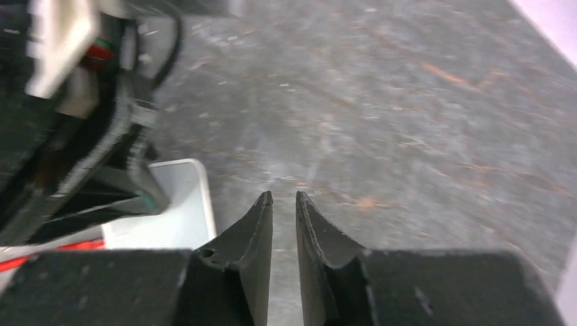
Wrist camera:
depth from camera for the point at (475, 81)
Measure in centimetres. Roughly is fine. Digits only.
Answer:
34
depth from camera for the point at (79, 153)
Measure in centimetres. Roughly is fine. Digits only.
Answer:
10
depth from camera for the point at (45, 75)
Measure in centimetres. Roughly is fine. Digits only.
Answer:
8
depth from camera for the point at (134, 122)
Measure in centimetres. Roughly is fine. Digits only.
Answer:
9
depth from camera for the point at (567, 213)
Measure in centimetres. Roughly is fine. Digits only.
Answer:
36
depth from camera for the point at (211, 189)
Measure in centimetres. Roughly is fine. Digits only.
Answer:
24
